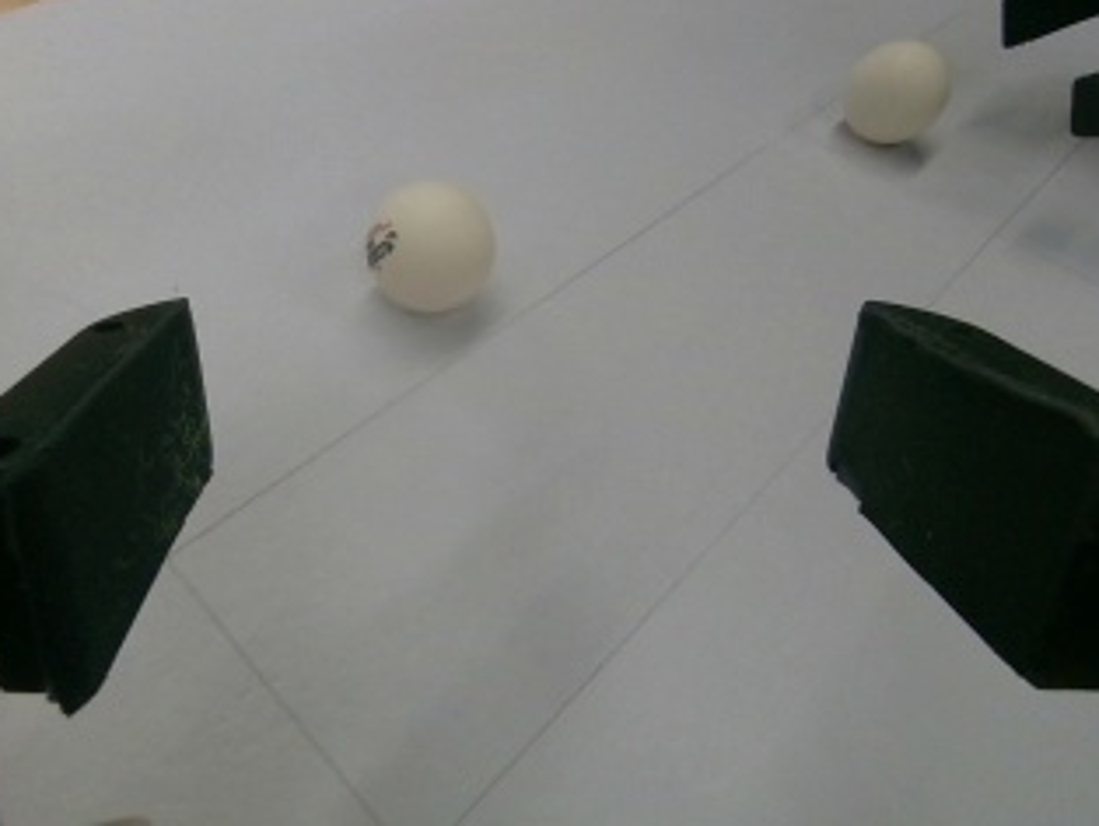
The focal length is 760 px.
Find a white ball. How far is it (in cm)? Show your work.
Pixel: (428, 246)
Edge pixels: (432, 183), (432, 313)
Size in pixels = 313 - 183 = 130 px
Actual size ≈ 3.8 cm
Depth = focal length * actual size / size in pixels = 760 * 3.8 / 130 = 22.2 cm
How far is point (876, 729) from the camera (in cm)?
17.1
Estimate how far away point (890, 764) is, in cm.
16.7
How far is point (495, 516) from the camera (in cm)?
19.9
